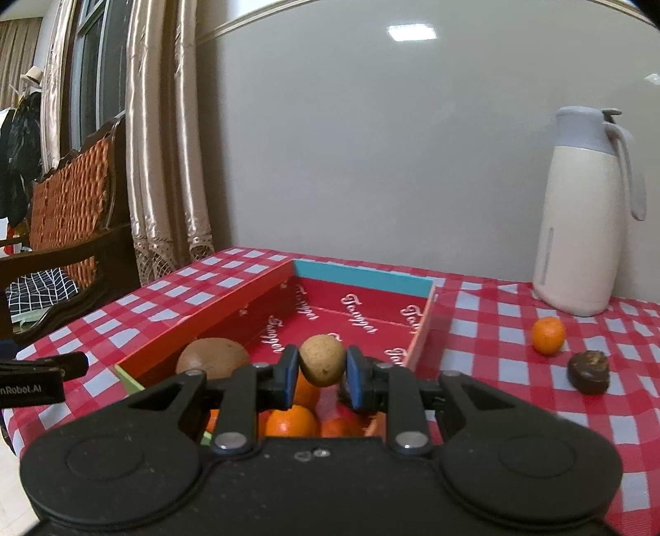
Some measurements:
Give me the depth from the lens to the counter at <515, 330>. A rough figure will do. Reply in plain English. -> The depth of the counter at <515, 330> is 290 millimetres.
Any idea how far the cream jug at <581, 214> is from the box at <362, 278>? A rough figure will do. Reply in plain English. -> The distance from the cream jug at <581, 214> to the box at <362, 278> is 281 millimetres.
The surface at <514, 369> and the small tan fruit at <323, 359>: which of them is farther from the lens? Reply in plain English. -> Checking the surface at <514, 369> against the small tan fruit at <323, 359>, the farther from the camera turns out to be the surface at <514, 369>.
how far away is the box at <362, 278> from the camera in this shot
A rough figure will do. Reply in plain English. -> The box at <362, 278> lies at roughly 327 millimetres from the camera.
